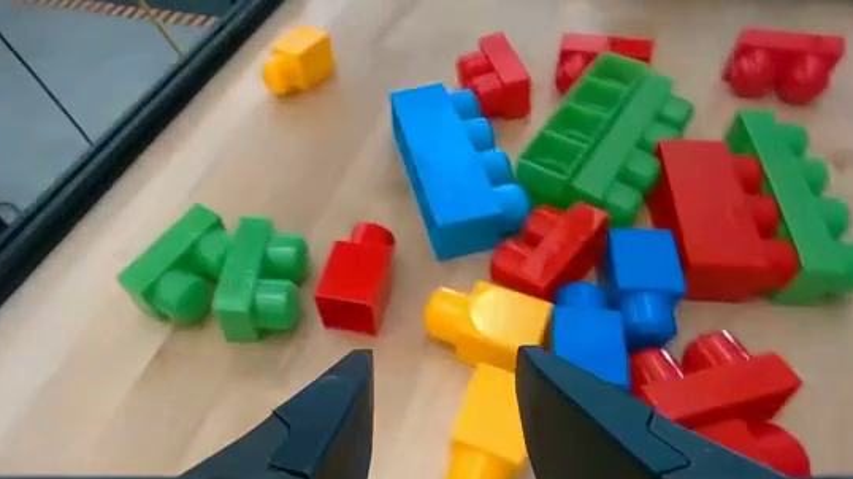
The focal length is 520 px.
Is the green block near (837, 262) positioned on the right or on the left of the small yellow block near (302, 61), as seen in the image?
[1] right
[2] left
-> [1] right
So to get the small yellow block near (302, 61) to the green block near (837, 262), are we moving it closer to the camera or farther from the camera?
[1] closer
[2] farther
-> [1] closer
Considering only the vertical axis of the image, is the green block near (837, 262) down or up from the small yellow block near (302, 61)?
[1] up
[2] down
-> [2] down
